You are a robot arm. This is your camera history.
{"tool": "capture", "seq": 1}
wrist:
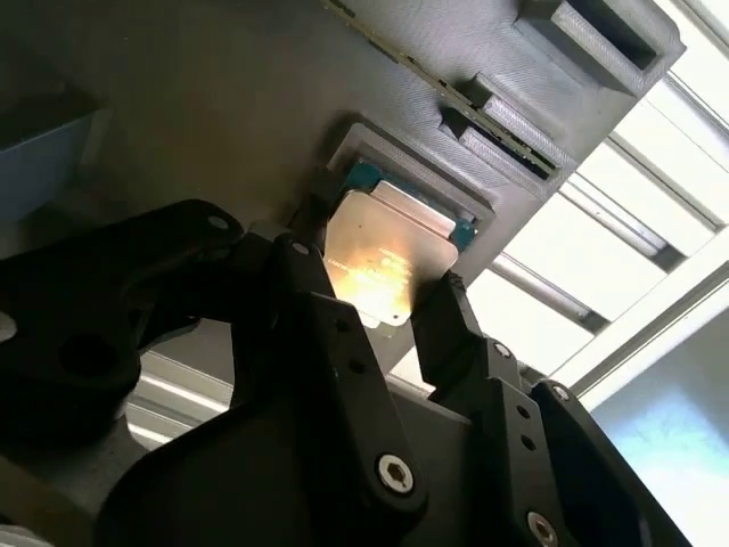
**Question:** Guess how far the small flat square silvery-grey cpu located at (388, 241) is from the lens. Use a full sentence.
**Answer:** The small flat square silvery-grey cpu located at (388, 241) appears at a camera distance of 13.9 centimeters.

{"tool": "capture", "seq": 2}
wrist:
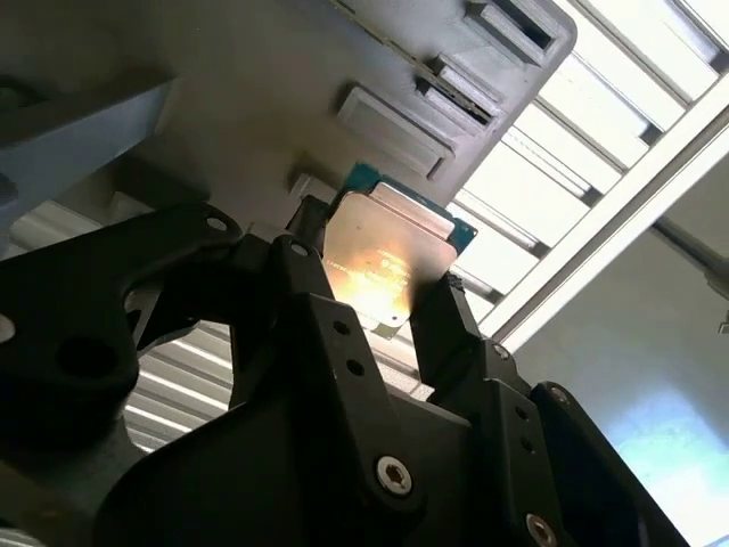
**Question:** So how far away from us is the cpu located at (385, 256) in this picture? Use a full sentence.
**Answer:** The cpu located at (385, 256) is at a depth of 14.0 centimeters.

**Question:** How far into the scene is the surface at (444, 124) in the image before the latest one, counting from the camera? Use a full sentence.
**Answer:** Measured from the camera, the surface at (444, 124) in the image before the latest one is 14.7 centimeters away.

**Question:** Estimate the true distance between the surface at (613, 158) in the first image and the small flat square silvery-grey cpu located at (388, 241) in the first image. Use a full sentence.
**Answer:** The 3D distance between the surface at (613, 158) in the first image and the small flat square silvery-grey cpu located at (388, 241) in the first image comes to 9.2 centimeters.

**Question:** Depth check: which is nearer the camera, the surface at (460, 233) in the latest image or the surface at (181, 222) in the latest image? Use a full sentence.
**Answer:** For the surface at (460, 233) in the latest image versus the surface at (181, 222) in the latest image, closer to the camera is the surface at (181, 222) in the latest image.

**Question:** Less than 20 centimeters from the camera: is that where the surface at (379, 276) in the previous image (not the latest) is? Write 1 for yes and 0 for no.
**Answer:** 1

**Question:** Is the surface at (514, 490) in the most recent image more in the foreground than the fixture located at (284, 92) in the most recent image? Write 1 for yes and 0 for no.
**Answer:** 1

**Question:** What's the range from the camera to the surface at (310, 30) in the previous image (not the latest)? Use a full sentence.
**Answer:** The estimated depth of the surface at (310, 30) in the previous image (not the latest) from the camera is 13.3 centimeters.

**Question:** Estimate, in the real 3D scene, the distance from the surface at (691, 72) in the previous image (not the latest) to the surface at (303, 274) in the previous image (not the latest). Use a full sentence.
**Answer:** The 3D distance between the surface at (691, 72) in the previous image (not the latest) and the surface at (303, 274) in the previous image (not the latest) comes to 14.5 centimeters.

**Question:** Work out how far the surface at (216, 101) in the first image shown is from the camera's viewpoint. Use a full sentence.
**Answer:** The estimated depth of the surface at (216, 101) in the first image shown from the camera is 14.3 centimeters.

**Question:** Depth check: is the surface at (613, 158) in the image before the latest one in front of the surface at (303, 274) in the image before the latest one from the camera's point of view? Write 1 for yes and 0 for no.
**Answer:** 0

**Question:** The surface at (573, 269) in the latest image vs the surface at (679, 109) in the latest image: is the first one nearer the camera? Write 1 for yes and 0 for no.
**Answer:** 0

